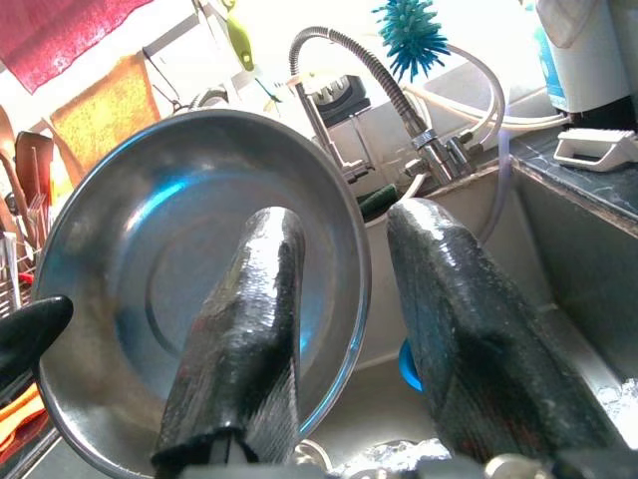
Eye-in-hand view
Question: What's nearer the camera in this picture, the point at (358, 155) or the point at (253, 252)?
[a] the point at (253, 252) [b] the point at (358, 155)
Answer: a

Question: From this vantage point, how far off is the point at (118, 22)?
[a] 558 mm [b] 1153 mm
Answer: a

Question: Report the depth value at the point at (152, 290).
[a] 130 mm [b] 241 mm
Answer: b

